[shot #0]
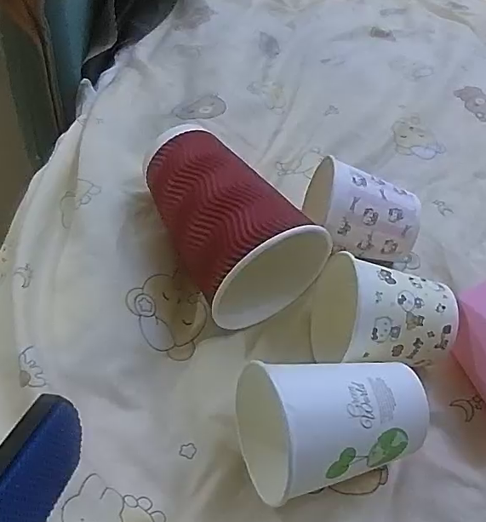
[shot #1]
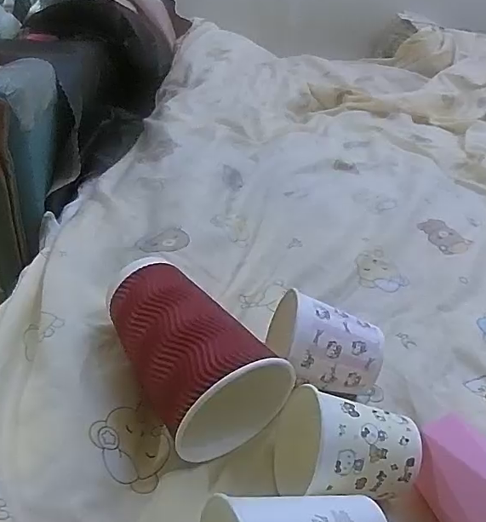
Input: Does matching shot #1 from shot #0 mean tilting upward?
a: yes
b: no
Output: a
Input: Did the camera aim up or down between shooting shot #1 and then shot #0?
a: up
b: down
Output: b
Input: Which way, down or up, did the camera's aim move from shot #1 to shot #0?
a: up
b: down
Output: b
